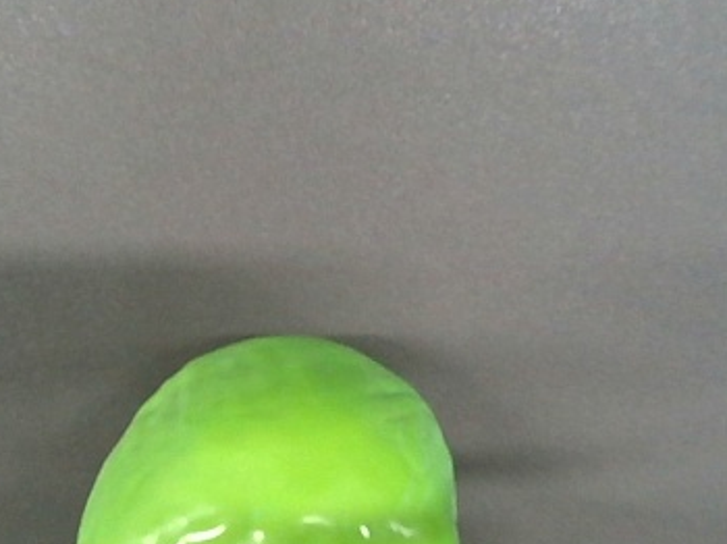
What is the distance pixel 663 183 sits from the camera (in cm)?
18.2

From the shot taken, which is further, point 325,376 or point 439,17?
point 439,17

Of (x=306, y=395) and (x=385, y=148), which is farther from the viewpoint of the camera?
(x=385, y=148)

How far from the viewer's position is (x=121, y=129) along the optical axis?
172 mm

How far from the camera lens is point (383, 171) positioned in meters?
0.177

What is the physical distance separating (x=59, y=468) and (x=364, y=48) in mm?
118

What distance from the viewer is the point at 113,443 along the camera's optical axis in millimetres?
183

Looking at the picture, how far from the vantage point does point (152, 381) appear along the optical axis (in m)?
0.181

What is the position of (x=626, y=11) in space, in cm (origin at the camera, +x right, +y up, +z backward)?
(5.5, 5.5, -17.5)

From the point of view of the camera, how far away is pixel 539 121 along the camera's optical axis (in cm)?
17.8

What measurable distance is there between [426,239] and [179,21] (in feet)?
0.231

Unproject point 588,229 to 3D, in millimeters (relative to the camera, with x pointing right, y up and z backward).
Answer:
(50, 9, -182)

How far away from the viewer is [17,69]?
16.8 centimetres

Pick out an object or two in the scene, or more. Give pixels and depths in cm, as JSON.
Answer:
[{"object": "apple", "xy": [268, 542], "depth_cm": 12.1}]

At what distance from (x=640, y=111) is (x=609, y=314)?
0.045 meters

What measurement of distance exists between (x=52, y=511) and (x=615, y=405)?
5.32 inches

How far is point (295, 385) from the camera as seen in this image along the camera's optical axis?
5.47 inches
